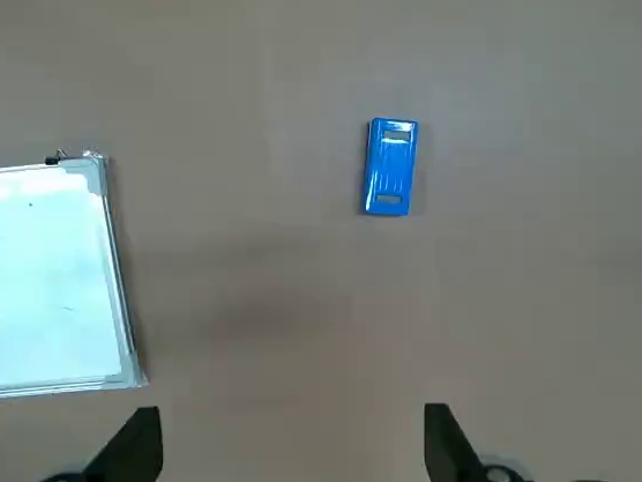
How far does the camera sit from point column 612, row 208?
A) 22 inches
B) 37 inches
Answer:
A
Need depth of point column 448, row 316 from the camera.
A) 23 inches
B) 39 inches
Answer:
A
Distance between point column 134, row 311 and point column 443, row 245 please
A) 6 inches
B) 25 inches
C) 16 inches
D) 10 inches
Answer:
C
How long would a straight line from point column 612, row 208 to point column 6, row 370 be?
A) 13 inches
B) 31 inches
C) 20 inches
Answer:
B
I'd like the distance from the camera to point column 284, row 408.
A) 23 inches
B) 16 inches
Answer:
A
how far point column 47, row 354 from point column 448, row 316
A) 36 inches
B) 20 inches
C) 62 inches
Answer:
B
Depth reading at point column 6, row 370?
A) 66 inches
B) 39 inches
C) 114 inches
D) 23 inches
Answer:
D
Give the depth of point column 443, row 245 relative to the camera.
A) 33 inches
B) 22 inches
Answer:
B
